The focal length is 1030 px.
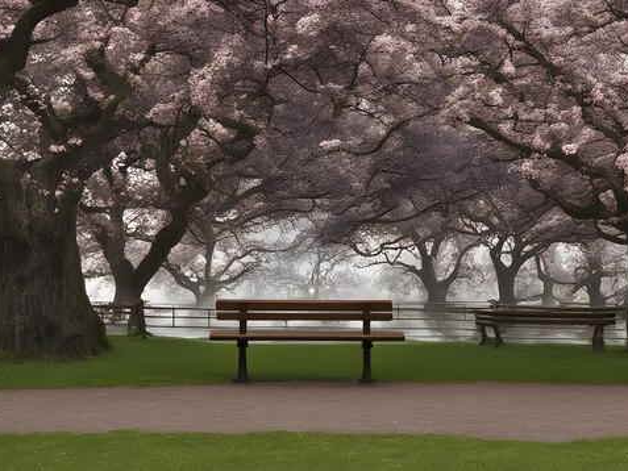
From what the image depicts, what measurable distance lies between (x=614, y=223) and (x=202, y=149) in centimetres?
1210

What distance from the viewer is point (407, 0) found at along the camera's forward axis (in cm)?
2302

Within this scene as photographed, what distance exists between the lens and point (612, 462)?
9.58 metres

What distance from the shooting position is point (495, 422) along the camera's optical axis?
12.2 metres

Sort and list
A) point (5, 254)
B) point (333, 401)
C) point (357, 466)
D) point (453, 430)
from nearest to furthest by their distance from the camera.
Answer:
1. point (357, 466)
2. point (453, 430)
3. point (333, 401)
4. point (5, 254)

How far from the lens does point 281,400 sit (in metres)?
14.4

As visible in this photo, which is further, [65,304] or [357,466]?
[65,304]

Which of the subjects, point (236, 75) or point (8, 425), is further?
point (236, 75)

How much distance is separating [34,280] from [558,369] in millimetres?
11269

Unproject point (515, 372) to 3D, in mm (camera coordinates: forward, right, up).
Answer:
(18955, 3741, -2555)

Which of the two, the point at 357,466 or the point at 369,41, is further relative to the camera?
the point at 369,41

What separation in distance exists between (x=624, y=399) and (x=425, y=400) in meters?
2.95

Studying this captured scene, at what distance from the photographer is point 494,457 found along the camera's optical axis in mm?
9763

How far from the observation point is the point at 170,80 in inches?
1033

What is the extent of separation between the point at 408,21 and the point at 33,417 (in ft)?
47.0

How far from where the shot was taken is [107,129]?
2360cm

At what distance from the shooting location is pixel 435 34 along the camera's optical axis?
23669 mm

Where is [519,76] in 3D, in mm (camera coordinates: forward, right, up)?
(24877, 5006, 3868)

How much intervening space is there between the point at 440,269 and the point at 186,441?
57043 millimetres

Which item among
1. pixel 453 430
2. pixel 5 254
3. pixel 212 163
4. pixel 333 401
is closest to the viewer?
pixel 453 430

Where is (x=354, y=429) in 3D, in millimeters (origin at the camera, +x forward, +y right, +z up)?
(11648, 464, -2207)

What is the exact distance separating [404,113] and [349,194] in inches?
309

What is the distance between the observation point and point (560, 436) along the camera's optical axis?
440 inches
